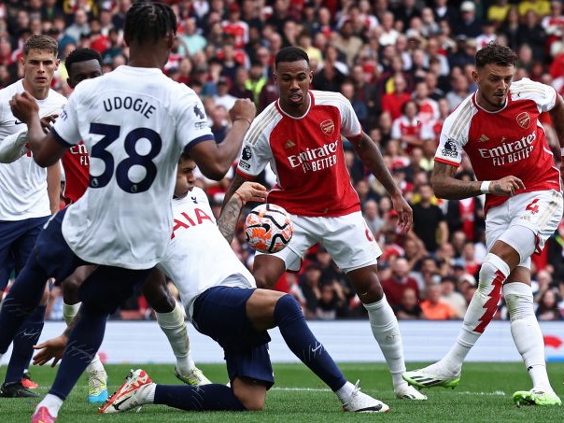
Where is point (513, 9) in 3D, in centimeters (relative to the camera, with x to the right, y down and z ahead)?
(554, -483, 3781)

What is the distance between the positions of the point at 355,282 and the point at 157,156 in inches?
191

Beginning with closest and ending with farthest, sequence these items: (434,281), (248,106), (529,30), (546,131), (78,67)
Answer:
(248,106)
(78,67)
(434,281)
(546,131)
(529,30)

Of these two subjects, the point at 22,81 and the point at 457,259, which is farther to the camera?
the point at 457,259

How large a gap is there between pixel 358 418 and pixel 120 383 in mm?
8436

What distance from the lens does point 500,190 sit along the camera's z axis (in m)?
12.1

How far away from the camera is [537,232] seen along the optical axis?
1262cm

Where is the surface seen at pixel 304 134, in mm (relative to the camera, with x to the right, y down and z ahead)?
(193, -645, 13296)

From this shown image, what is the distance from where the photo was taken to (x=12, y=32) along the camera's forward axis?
34.7m

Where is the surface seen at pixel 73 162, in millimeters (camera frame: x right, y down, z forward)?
(-1729, -410, 13095)

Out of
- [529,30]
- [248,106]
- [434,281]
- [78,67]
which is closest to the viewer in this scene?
[248,106]

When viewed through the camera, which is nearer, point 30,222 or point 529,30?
point 30,222

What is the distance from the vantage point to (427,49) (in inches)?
1388

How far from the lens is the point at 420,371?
42.7ft

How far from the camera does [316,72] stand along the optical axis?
107 ft

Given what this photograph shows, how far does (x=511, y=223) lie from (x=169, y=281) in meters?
14.4

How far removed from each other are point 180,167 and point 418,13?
27.5 metres

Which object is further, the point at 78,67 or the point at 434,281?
the point at 434,281

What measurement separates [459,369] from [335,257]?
1.48m

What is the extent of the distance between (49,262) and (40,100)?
4.72 meters

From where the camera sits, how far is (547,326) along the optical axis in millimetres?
23214

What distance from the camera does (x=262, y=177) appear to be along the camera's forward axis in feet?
95.6

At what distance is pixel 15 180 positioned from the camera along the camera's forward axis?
558 inches
